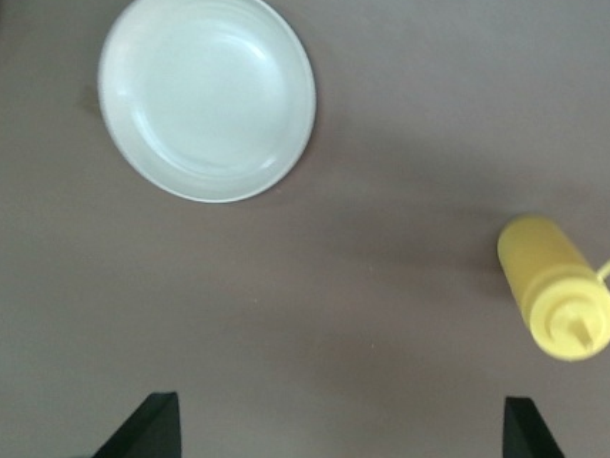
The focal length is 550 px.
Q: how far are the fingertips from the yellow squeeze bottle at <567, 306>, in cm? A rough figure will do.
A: Approximately 25 cm
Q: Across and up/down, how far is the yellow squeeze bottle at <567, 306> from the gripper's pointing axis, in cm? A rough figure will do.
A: Right 14 cm / down 3 cm
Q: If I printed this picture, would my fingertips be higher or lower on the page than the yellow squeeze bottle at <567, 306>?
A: Lower
